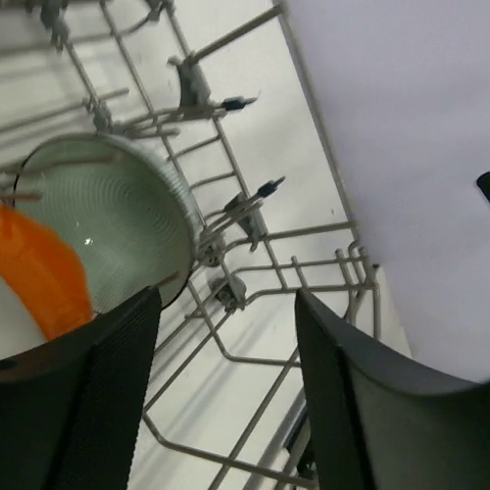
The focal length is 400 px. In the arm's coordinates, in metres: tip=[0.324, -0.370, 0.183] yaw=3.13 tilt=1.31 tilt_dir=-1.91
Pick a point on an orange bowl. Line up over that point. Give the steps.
Orange bowl: pixel (19, 256)
Spot straight below the gripper: (30, 318)
Offset right in the picture ≈ -0.055 m
Offset up in the picture ≈ 0.011 m
Picture right, in the arm's axes = (cos(yaw), sin(yaw)) = (cos(3.13), sin(3.13)) = (-1.000, 0.012)
Picture up, in the arm's axes = (-sin(yaw), cos(yaw)) = (-0.012, -1.000)
Move = offset right × picture right + offset up × picture up = -0.055 × (-1.000, 0.012) + 0.011 × (-0.012, -1.000) = (0.055, -0.012) m
Target = tip + move = (0.324, -0.370) + (0.055, -0.012) = (0.379, -0.382) m
Distance to move = √(0.055² + (-0.012)²) = 0.056 m
Lined up before the move (within 0.02 m)? 0.056 ≥ 0.02, so no
